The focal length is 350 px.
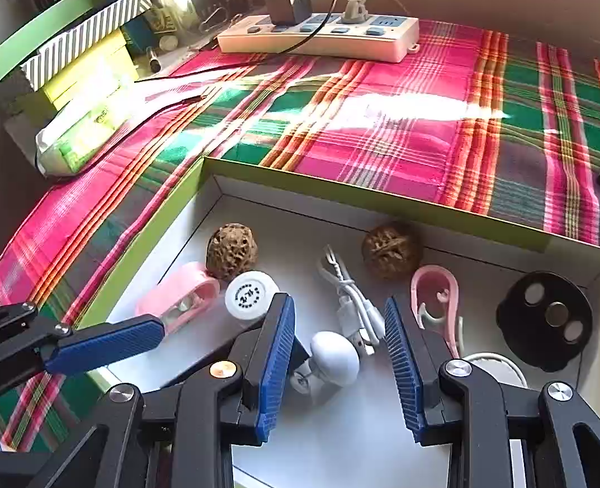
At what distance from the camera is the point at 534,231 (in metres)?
0.13

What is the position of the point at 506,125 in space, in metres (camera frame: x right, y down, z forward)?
(0.155, -0.088, 0.215)

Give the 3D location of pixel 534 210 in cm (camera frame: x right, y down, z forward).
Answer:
(13.9, -1.8, 17.0)

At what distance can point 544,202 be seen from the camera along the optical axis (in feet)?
0.56

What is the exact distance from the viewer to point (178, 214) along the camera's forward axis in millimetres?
204

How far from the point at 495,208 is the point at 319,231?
10.5cm

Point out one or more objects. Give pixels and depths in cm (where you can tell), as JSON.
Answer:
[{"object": "pink hook", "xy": [434, 295], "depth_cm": 14.3}, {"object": "black disc", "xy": [544, 320], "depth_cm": 11.8}, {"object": "white cable", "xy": [350, 295]}, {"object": "white power strip", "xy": [321, 34], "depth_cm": 31.7}, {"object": "tissue pack", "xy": [81, 137], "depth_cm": 30.7}]

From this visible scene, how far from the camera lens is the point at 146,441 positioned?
0.222 ft

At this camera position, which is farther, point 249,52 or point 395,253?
point 249,52

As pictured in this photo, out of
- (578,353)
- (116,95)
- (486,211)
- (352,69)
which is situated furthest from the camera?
(116,95)

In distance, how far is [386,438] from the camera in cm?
12.8

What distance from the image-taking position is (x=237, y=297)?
0.537 ft

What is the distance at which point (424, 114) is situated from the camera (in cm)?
23.9

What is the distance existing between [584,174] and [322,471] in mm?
242

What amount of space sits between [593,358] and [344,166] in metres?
0.19

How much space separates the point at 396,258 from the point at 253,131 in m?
0.18

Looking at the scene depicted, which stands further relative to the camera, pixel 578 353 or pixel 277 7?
pixel 277 7

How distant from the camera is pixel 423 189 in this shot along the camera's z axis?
198 millimetres
